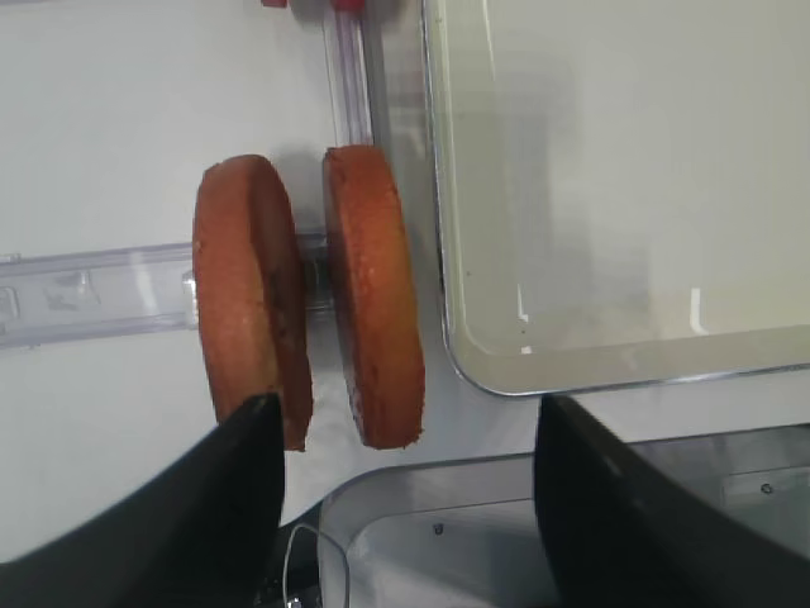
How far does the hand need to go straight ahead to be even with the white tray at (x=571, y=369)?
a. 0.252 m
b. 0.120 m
b
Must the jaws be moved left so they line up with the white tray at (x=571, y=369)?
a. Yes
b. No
b
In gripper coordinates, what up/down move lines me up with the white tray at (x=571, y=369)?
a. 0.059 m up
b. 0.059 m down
b
